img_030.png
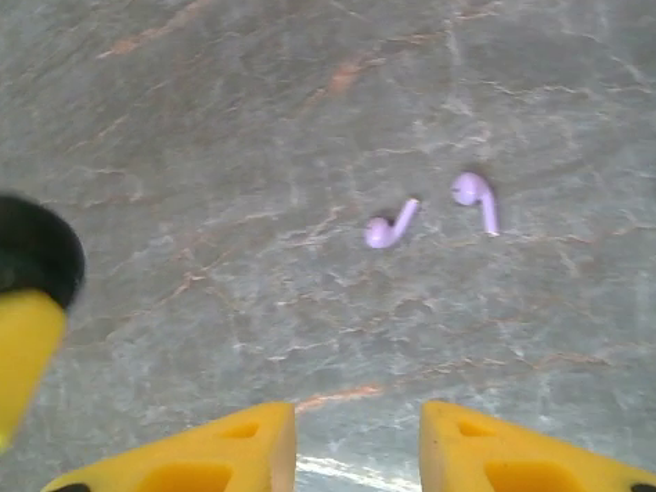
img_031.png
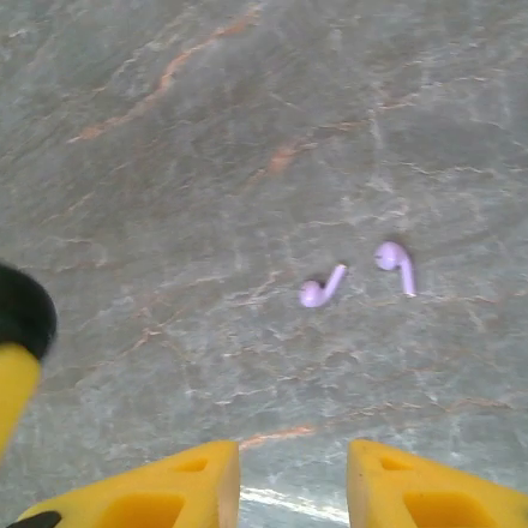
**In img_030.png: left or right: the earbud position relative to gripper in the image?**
right

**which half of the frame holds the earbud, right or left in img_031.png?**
right

